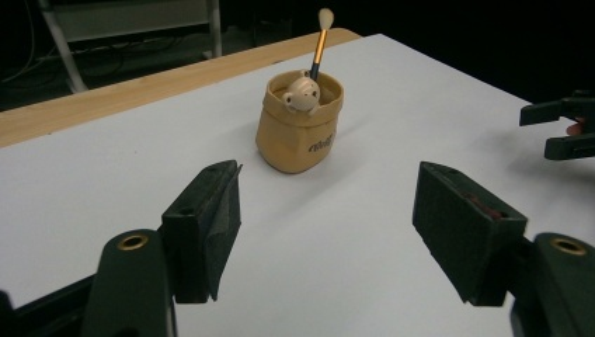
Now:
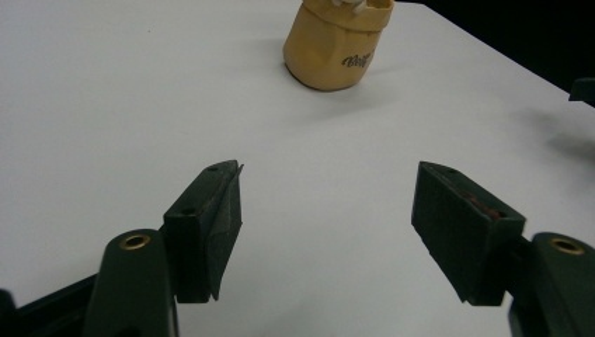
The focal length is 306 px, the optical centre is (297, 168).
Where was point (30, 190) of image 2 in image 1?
out of view
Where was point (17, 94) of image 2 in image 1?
[39, 257]
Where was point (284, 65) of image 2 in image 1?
[258, 153]
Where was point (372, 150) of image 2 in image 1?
[348, 226]
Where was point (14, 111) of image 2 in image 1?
[40, 276]
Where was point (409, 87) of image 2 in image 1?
[375, 142]
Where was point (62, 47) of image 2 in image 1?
[65, 192]
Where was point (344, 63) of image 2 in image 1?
[310, 150]
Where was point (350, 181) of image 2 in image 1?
[331, 267]
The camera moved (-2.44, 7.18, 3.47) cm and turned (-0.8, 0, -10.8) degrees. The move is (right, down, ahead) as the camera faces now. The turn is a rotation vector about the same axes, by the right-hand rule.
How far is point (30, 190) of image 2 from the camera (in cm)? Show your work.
In image 1: out of view, so can't triangulate
Depth ≈ 15.1 cm
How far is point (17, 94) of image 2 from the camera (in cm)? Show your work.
In image 1: (39, 257)
Lens distortion: small
Without the rotation = (39, 257) rotated by (0.8, 0, 10.8) degrees = (28, 203)
Shift in y = 203 − 94 = 109 px
Pixels from centre = 203 − 168 = 35 px
Depth = (focal length × move down − pixels from centre × move ahead) ÷ shift = (306 × 7.18 − 35 × 3.47) ÷ 109 = (2197.08 − 121.45) ÷ 109 = 2075.63 ÷ 109 = 19.0 cm
